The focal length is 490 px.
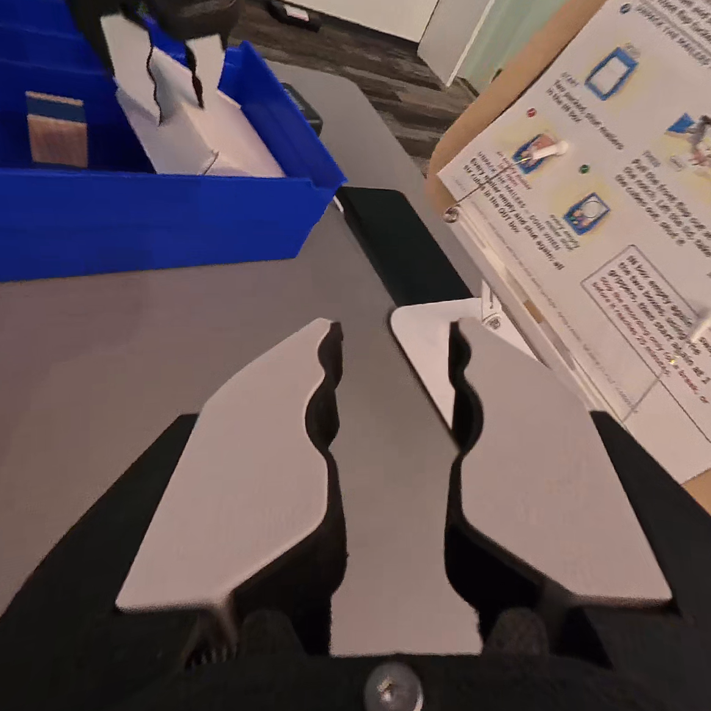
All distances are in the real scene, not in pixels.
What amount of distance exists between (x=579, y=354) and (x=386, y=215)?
35.0cm

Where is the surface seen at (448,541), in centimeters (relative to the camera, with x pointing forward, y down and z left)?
(7.5, 2.9, -1.5)

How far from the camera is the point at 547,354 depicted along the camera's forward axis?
318mm

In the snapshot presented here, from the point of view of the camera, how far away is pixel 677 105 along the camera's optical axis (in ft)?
0.950

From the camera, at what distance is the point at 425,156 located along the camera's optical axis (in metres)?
2.438

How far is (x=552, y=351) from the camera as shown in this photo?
1.029 feet

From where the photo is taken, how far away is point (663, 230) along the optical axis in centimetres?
29.2

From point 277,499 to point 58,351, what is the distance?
0.326 metres

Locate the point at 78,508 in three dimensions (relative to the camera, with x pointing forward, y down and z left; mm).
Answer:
(295, 86, 154)

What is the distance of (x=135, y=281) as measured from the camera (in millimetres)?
403

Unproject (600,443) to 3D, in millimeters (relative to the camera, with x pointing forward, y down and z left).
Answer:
(83, 16, -44)

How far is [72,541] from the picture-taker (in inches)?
2.94

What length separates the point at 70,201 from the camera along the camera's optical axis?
1.046 feet

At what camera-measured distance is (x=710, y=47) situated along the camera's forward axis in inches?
10.95
